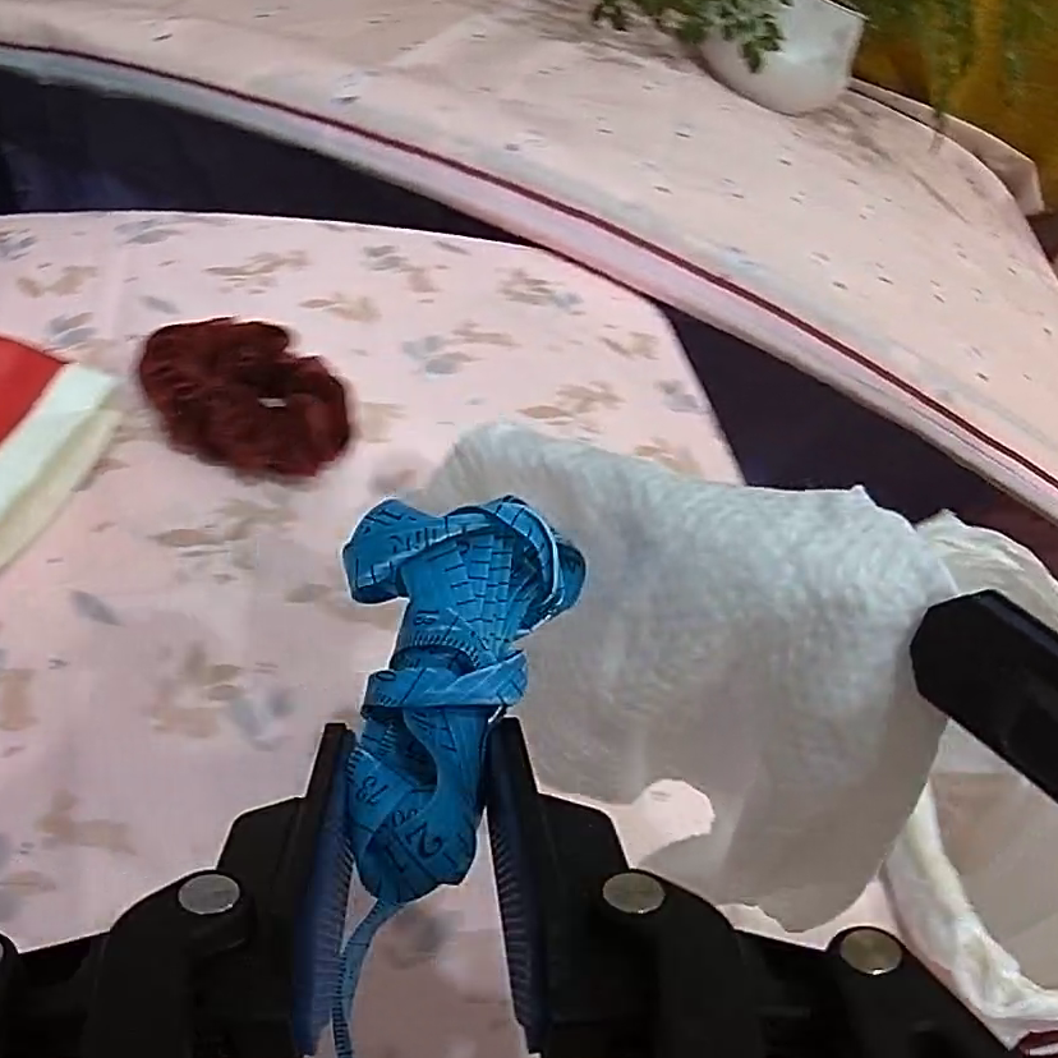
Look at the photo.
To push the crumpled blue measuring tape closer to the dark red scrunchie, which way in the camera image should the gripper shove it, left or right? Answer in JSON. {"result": "left"}
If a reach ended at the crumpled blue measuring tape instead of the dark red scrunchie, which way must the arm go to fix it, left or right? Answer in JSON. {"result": "left"}
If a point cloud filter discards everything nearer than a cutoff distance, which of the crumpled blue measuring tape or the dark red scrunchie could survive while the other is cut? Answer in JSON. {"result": "the dark red scrunchie"}
